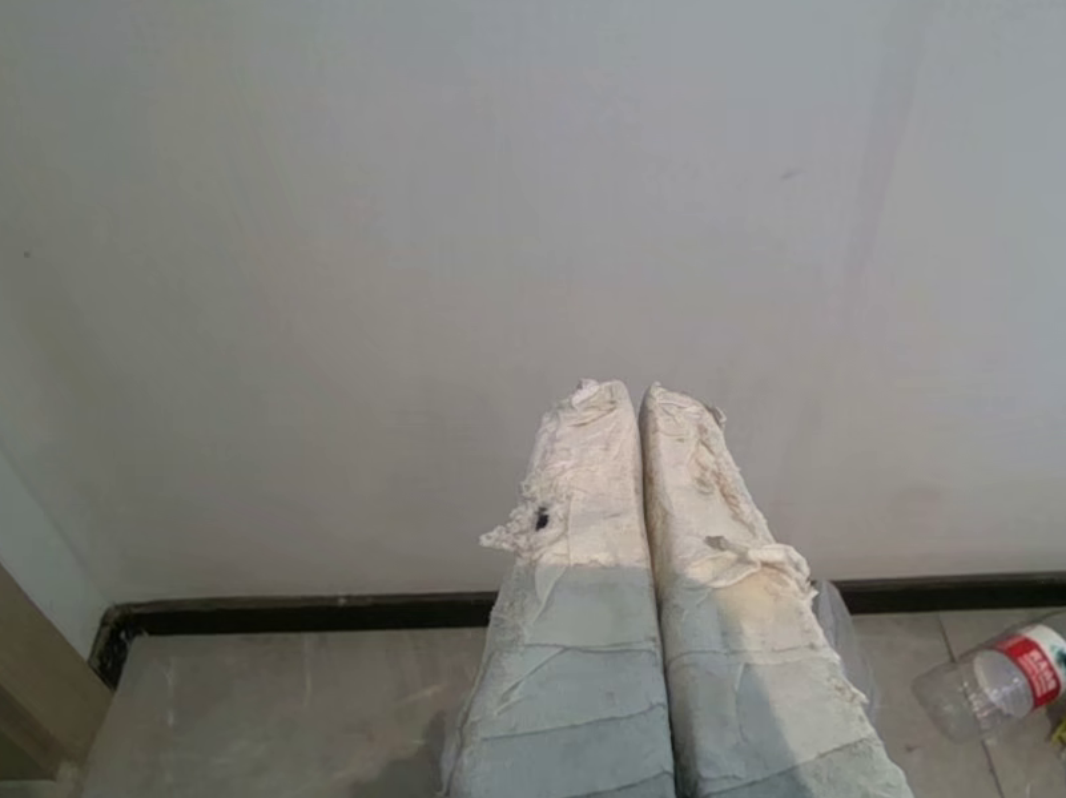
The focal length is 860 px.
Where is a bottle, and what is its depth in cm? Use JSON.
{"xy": [1009, 677], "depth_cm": 75.3}
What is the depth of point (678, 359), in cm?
62.2
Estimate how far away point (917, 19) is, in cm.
45.5
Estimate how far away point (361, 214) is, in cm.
53.2
